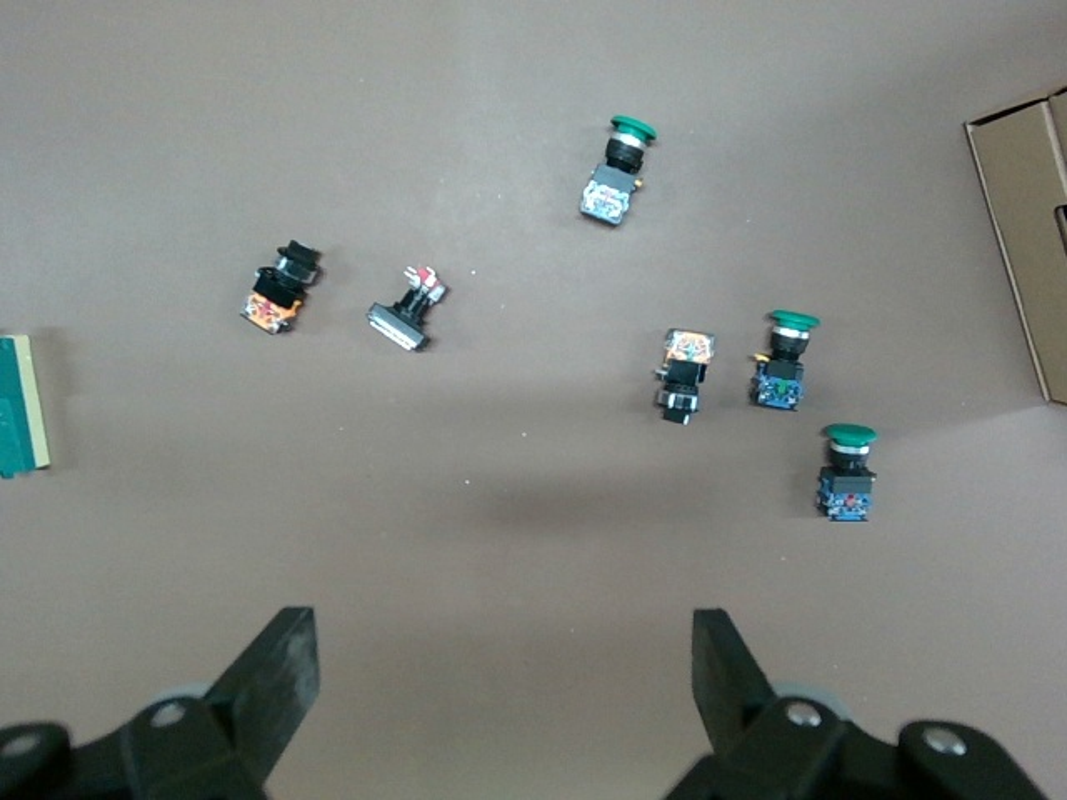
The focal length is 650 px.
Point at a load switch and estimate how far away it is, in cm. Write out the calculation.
Location: (22, 407)
Opposite edges: (25, 335), (25, 472)
Span in pixels = 472 − 335 = 137 px
Real span ≈ 12.1 cm
Depth = focal length × real span ÷ span in pixels = 650 × 12.1 ÷ 137 = 57.4 cm
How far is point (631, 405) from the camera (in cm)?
55.5
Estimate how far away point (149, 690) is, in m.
0.627
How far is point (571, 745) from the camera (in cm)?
61.4
